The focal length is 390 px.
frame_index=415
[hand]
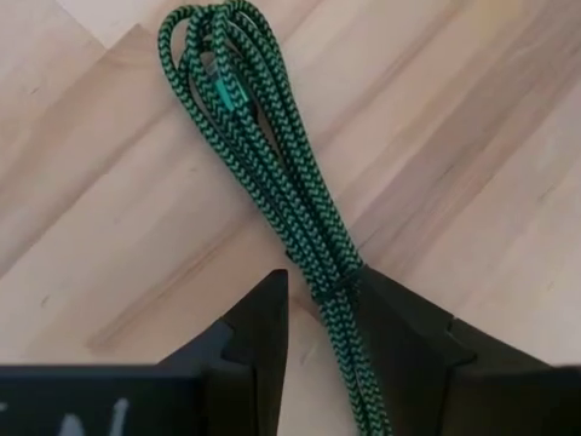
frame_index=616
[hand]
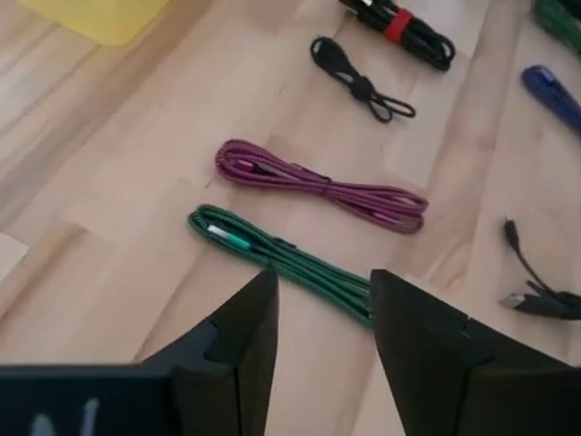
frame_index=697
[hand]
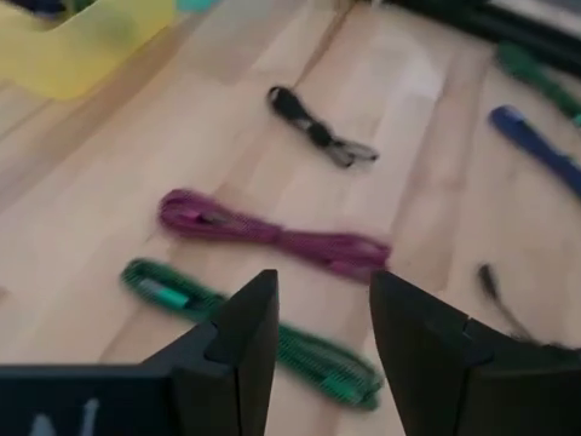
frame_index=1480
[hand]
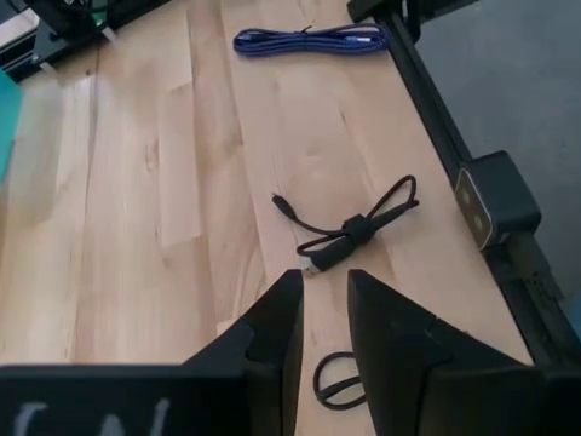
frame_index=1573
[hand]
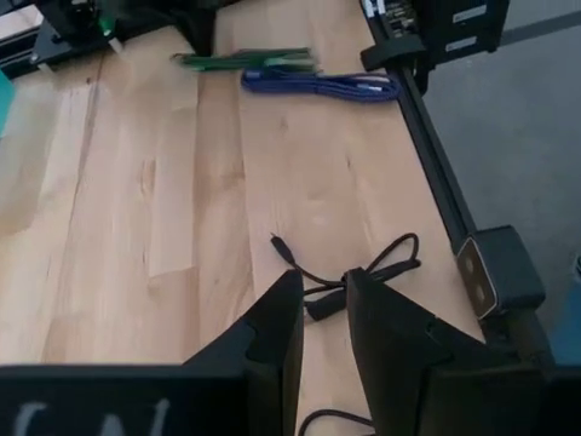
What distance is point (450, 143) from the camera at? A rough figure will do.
127 centimetres
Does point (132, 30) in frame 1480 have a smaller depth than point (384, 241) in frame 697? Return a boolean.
false
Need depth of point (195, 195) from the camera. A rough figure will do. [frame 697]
28 centimetres
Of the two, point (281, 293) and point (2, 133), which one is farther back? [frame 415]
point (2, 133)
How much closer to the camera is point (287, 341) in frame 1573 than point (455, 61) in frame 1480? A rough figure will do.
122 centimetres
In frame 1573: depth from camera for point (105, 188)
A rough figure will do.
40 centimetres
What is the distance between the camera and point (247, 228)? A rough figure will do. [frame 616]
27 centimetres
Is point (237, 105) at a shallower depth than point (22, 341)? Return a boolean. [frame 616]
false
